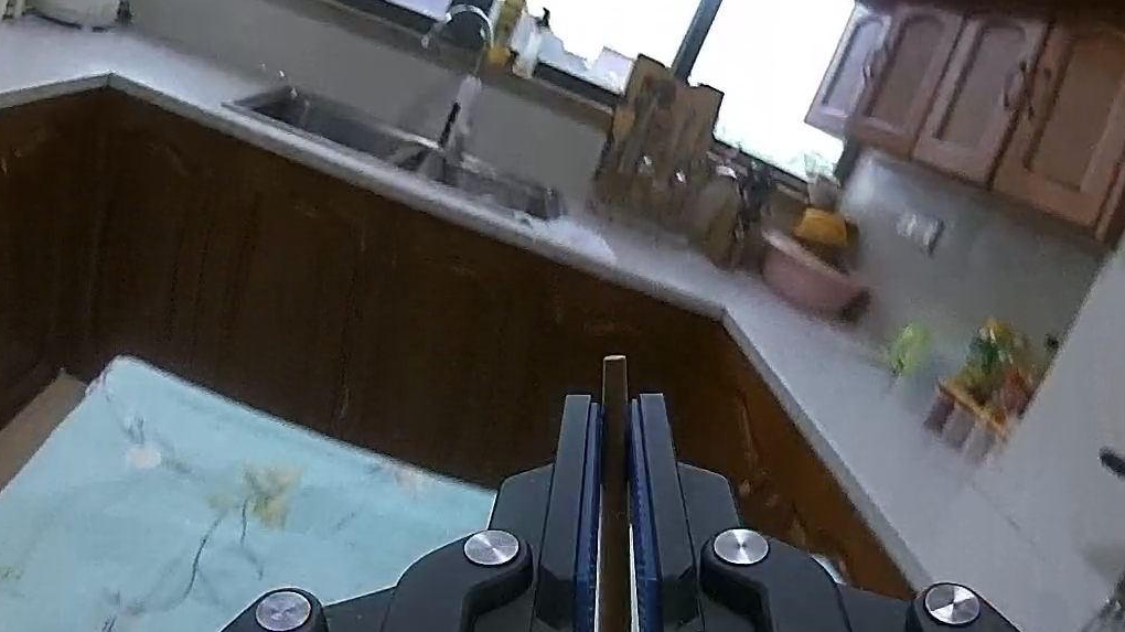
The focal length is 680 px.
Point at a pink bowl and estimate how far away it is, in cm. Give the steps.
Location: (796, 270)
Endpoints: (764, 254), (848, 305)
Size in the image = √((848 − 764)² + (305 − 254)²) = 98 px
Actual size ≈ 27.2 cm
Distance from the camera = focal length × actual size ÷ size in the image = 680 × 27.2 ÷ 98 = 188.7 cm
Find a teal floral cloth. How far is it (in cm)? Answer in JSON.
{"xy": [164, 505], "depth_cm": 37.9}
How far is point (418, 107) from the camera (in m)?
1.762
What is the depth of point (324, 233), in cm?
124.9
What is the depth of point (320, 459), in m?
0.517
